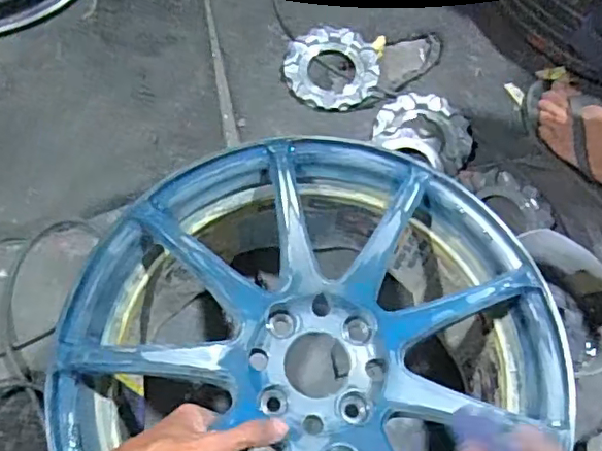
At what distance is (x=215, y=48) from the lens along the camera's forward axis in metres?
0.870

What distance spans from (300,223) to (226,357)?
0.453 ft

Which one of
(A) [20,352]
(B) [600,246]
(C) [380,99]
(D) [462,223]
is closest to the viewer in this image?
(D) [462,223]

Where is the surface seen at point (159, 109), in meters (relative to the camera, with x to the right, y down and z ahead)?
(-0.196, -0.161, 0.818)

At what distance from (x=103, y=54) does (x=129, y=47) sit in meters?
0.038

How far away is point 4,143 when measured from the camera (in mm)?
797

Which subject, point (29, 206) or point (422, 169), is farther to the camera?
point (29, 206)

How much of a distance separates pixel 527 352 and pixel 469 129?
384 mm

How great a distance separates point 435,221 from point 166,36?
0.516 m

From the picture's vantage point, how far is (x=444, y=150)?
2.627 feet

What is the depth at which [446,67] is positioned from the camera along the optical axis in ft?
2.845

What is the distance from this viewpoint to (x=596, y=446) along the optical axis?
60.4cm

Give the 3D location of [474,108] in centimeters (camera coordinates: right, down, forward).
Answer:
(25.1, -16.9, 83.7)

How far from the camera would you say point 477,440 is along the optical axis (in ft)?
1.349

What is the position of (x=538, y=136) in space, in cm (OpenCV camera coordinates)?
(33.7, -12.7, 81.8)

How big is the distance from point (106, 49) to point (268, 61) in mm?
234

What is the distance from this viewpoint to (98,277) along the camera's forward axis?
0.519 m

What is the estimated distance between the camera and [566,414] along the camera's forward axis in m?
0.485

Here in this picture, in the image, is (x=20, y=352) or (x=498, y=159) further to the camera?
(x=498, y=159)

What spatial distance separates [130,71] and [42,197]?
217 mm

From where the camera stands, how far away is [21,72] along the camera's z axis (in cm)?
84.4

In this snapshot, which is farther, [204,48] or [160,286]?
[204,48]

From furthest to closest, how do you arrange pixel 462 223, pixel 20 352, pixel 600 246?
pixel 600 246 > pixel 20 352 > pixel 462 223
